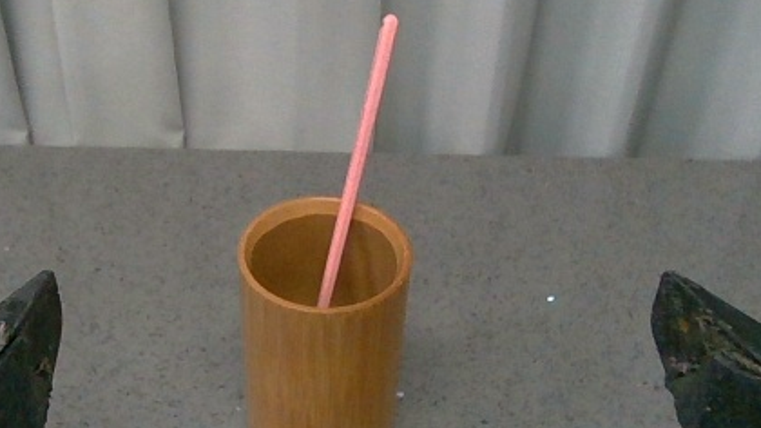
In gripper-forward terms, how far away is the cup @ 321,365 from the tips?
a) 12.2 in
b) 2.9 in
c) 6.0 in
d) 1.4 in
c)
